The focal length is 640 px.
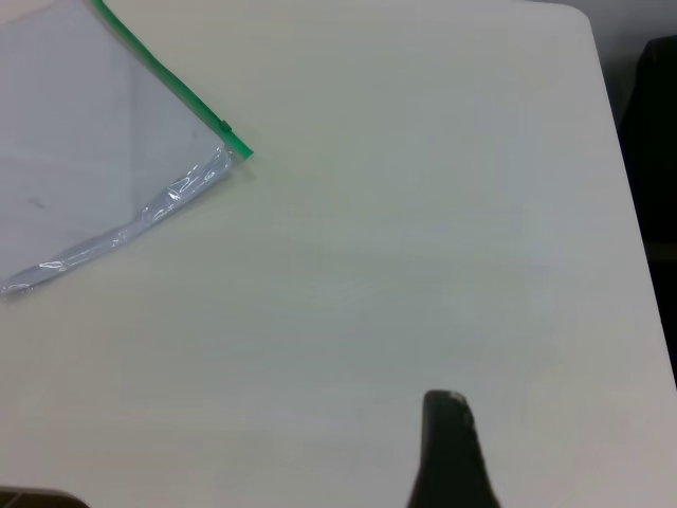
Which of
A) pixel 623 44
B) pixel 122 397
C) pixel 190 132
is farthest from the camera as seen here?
pixel 623 44

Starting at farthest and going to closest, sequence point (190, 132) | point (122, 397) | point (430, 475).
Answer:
point (190, 132) > point (122, 397) > point (430, 475)

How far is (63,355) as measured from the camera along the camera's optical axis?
0.472 meters

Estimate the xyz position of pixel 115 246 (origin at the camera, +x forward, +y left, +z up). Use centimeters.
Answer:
(52.1, 17.5, 1.1)

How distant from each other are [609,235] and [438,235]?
0.148m

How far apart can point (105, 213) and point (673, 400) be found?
1.538 ft

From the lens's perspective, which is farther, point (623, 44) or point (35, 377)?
point (623, 44)

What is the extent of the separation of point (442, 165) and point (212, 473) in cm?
32.6

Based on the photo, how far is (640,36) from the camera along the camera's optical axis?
82.0 cm

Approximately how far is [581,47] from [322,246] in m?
0.367

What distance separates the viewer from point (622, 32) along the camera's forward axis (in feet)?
2.641

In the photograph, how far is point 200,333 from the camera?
1.596 ft

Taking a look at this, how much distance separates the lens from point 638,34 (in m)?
0.815

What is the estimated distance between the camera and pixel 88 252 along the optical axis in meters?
0.518

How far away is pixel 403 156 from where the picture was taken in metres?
0.584

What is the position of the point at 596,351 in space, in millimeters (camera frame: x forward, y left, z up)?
(500, -203, -71)

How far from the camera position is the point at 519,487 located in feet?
1.457

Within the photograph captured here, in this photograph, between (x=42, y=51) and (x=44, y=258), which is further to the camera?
(x=42, y=51)

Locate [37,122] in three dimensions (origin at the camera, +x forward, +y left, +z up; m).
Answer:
(0.580, 0.263, 0.122)

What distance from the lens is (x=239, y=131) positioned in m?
0.587

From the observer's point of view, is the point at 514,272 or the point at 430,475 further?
the point at 514,272

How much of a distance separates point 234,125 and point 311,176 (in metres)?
0.090

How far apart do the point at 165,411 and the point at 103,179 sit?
21.6 cm
